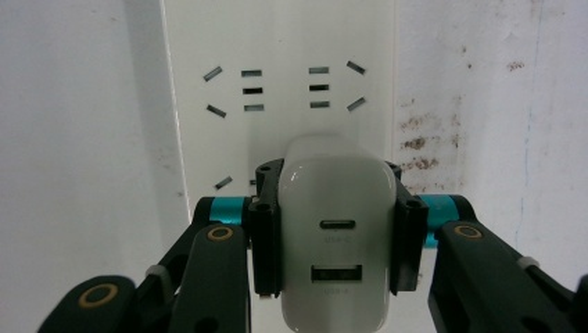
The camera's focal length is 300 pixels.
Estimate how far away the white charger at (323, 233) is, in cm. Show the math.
Real size: about 2.9 cm
Opposite edges: (282, 233), (391, 233)
Size in the image = 391 - 282 = 109 px
Depth = focal length * real size / size in the image = 300 * 2.9 / 109 = 8.0 cm
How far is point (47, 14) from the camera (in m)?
0.129
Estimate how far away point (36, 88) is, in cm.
13.5
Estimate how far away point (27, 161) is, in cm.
14.2
